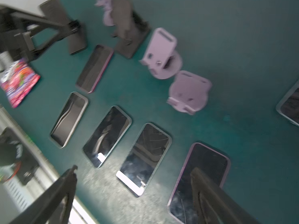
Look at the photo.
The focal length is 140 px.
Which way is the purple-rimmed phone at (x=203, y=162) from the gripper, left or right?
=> right
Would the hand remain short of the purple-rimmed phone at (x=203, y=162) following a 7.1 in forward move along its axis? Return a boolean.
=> false
